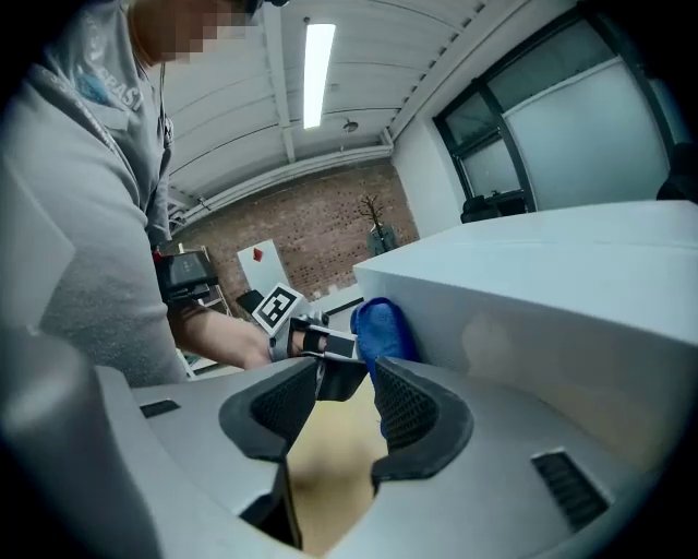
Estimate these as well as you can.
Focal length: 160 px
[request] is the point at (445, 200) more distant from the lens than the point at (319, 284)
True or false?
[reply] false
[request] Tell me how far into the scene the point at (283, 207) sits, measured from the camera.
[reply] 262 cm
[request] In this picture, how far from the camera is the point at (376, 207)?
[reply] 292 cm
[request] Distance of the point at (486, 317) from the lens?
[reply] 6 cm
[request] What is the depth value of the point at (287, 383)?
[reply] 7 cm
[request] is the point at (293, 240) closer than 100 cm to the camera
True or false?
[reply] false
